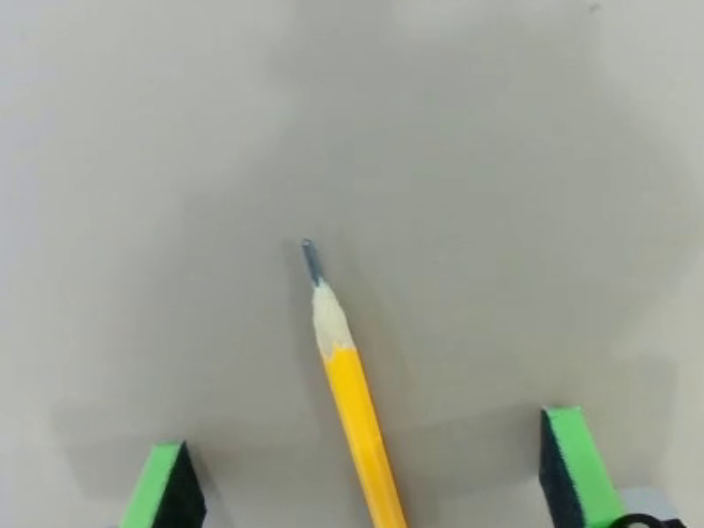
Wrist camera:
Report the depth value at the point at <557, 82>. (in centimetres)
Maybe 12.0cm.
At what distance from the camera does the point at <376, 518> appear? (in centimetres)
15.0cm or so.
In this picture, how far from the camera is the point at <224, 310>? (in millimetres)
140mm.
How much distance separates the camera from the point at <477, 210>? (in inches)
5.1in from the camera.
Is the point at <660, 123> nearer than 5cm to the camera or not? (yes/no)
no
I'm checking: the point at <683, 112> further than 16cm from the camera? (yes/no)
no
